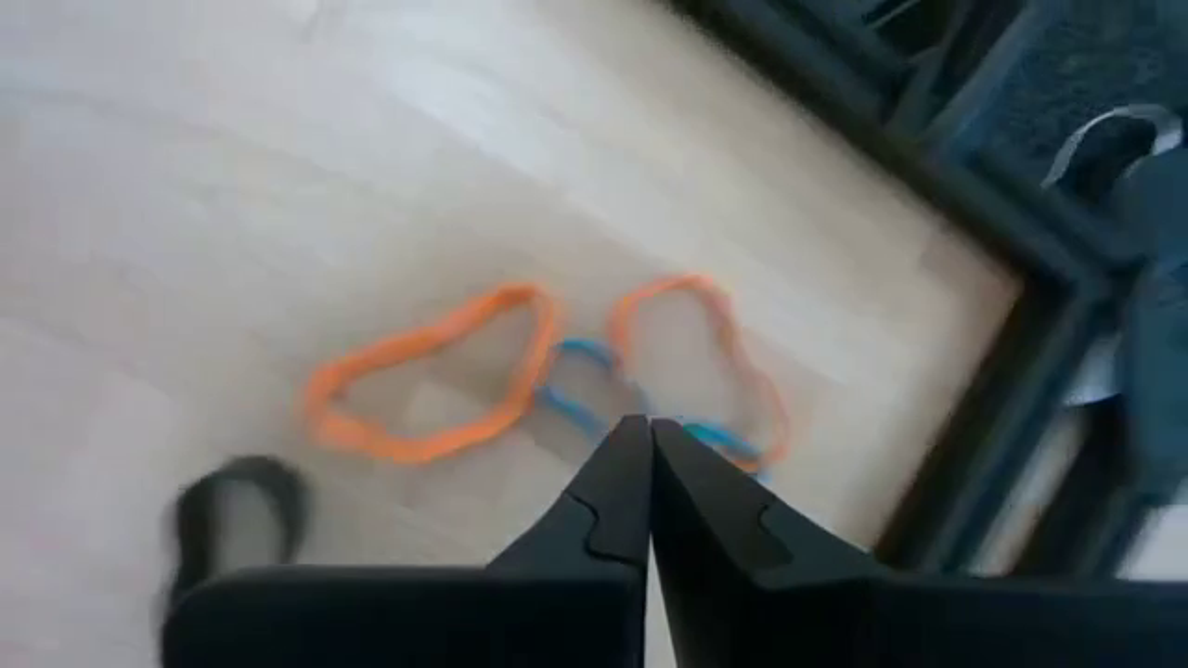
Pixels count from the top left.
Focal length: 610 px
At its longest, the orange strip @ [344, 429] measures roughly 6.9 centimetres.
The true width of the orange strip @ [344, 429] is 3.5 centimetres.
